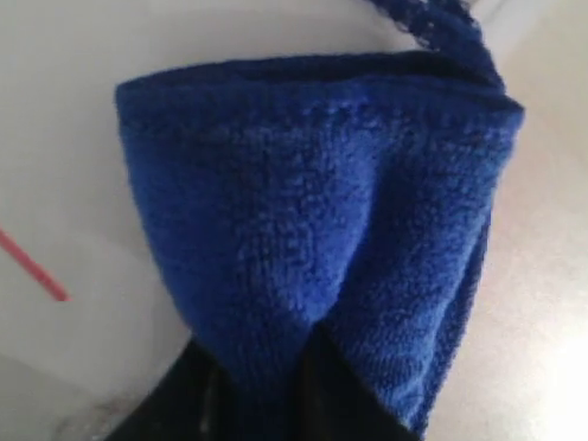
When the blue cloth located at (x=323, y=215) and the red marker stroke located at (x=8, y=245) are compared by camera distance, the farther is the red marker stroke.
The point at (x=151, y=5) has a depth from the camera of 0.106 metres.
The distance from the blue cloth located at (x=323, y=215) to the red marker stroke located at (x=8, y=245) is 0.071 metres.
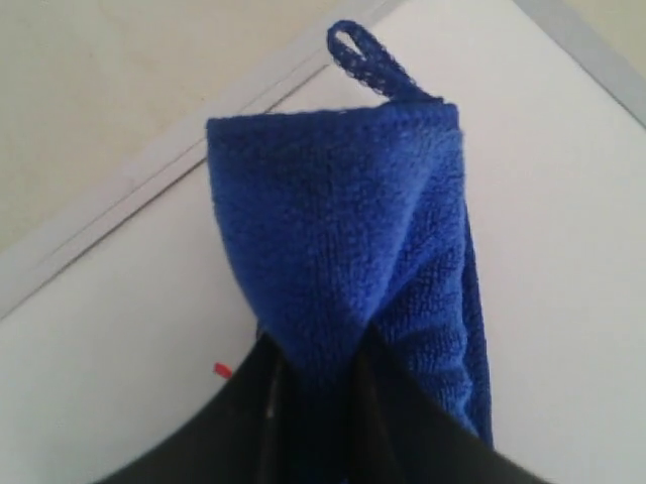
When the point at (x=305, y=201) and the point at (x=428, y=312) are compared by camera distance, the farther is the point at (x=428, y=312).
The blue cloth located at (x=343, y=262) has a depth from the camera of 0.093 metres.
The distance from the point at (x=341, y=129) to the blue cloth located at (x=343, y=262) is 0.025 metres.
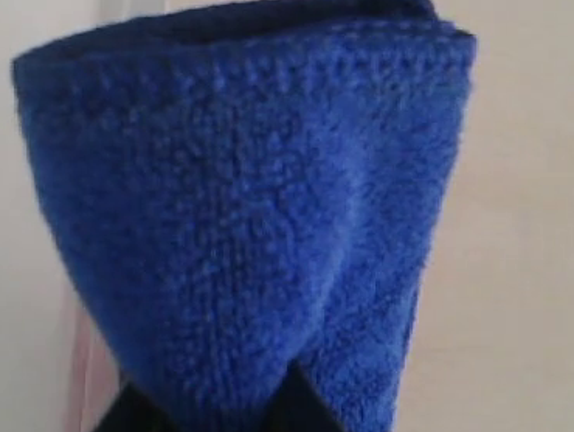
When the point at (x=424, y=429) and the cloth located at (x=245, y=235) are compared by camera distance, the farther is the point at (x=424, y=429).
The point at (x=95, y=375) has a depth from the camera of 0.200 metres.
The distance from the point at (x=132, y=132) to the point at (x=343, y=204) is 0.029 metres.
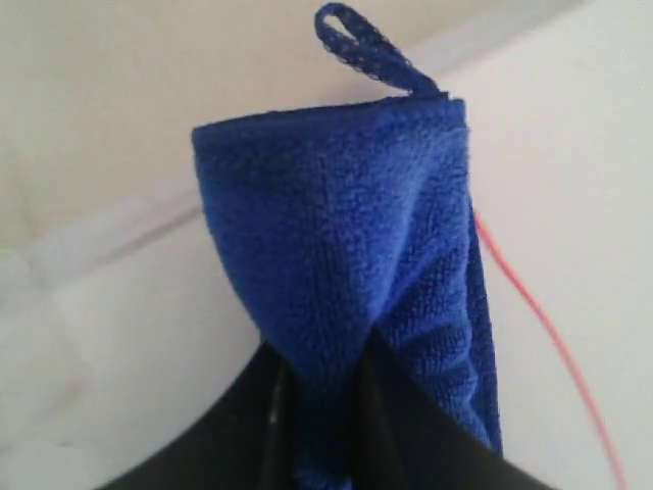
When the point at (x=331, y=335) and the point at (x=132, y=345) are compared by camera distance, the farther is the point at (x=132, y=345).
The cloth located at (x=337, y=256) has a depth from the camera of 0.091 metres.
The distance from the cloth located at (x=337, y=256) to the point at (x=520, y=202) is 0.090 metres.
